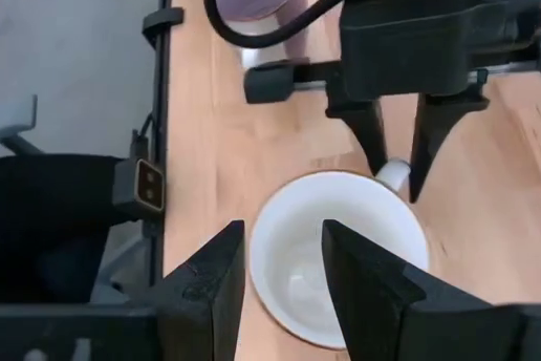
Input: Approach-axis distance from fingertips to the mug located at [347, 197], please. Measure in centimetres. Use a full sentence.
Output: For the fingertips to be even with the mug located at [347, 197], the arm must advance 7.6 centimetres.
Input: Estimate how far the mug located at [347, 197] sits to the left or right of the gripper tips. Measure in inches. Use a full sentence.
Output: The arm's lateral step to align the jaws with the mug located at [347, 197] is 1.6 inches right.
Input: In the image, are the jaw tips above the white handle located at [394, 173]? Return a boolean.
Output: False.
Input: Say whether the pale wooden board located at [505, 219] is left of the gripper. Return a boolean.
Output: false
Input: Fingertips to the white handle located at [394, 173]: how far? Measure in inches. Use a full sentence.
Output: Distance from the claw tips to the white handle located at [394, 173] is estimated at 4.9 inches.
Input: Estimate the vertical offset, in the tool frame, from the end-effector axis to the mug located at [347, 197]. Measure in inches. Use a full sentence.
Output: The up/down offset of the mug located at [347, 197] from the tool axis, in the gripper's frame, is 0.9 inches down.
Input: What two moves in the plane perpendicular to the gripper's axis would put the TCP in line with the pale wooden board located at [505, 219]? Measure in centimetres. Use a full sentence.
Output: In the gripper's frame, pointing the fingers straight at the pale wooden board located at [505, 219] calls for a shift of 18.9 centimetres right and 7.2 centimetres down.
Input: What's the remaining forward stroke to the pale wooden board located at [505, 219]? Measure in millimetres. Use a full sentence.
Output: In the gripper's forward direction, the gap from the tips to the pale wooden board located at [505, 219] measures 143 millimetres.
